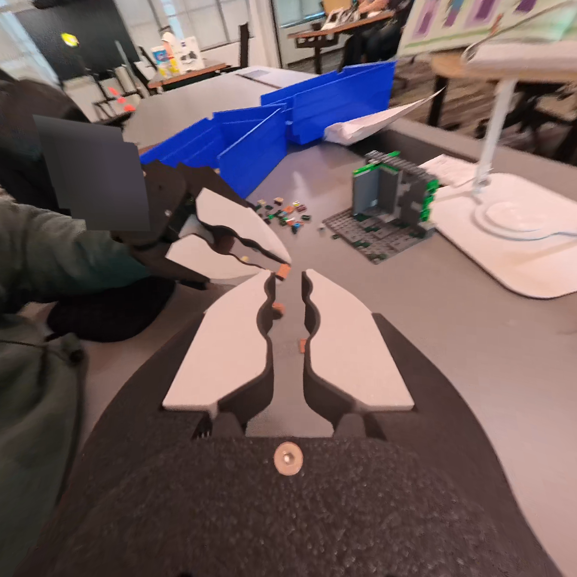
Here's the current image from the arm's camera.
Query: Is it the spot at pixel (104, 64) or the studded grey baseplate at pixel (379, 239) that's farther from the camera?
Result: the spot at pixel (104, 64)
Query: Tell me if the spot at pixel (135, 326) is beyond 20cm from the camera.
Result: yep
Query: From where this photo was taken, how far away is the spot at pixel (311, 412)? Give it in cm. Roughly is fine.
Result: around 21cm
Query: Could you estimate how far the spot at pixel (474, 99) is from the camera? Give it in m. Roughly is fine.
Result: around 2.60m
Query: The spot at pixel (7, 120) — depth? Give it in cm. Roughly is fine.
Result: around 11cm
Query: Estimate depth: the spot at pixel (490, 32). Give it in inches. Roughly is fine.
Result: around 9in
